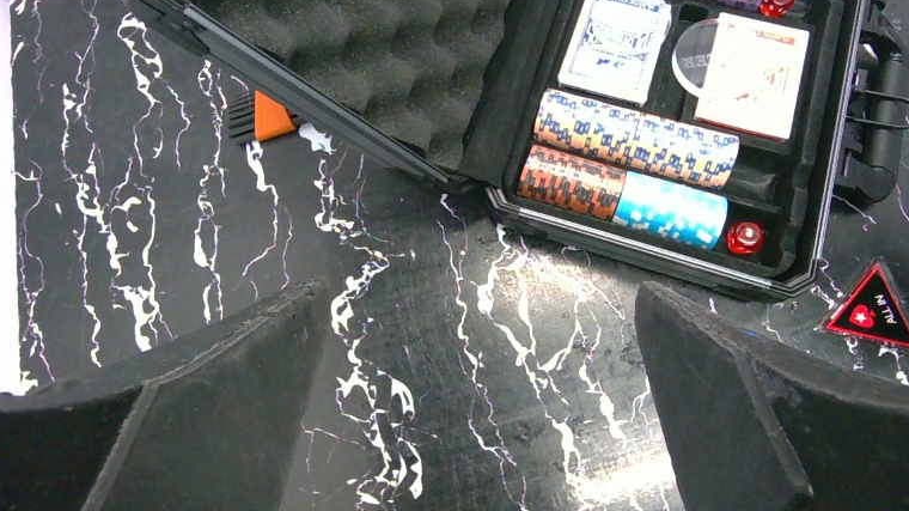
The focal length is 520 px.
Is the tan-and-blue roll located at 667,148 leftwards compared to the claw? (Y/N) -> N
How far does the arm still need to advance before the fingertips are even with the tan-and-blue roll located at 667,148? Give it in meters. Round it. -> 0.18 m
